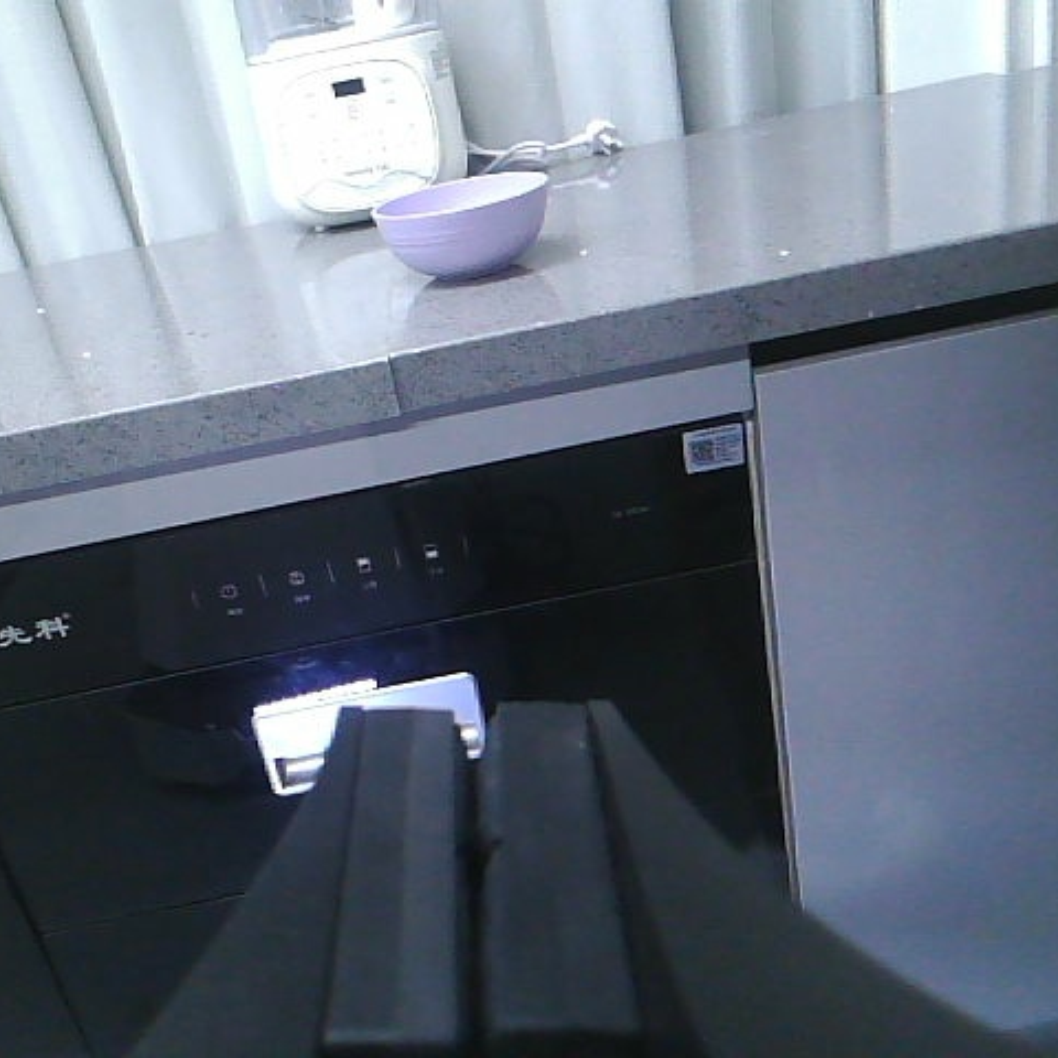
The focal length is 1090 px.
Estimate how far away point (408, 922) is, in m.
0.079
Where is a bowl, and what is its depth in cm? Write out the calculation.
Pixel: (461, 230)
Edge pixels: (387, 244), (543, 212)
Size in the image = √((543 − 387)² + (244 − 212)²) = 159 px
Real size ≈ 11.5 cm
Distance from the camera = focal length × real size ÷ size in the image = 1090 × 11.5 ÷ 159 = 78.8 cm
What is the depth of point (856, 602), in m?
0.776
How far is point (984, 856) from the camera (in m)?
0.882
